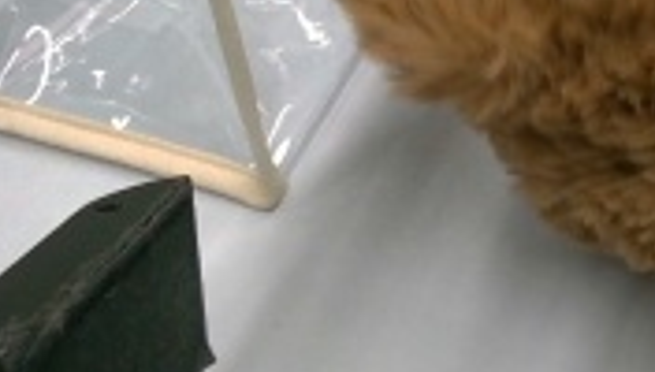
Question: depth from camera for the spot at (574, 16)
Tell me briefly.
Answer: The depth of the spot at (574, 16) is 6.0 inches.

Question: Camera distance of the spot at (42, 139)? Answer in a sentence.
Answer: The estimated depth of the spot at (42, 139) from the camera is 11.0 inches.

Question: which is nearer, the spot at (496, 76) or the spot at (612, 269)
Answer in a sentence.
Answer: Of the spot at (496, 76) and the spot at (612, 269), the camera is closer to the spot at (496, 76).

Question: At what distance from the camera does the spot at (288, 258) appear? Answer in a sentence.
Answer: The range from the camera to the spot at (288, 258) is 9.5 inches.

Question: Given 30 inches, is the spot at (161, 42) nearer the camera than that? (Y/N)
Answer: Y

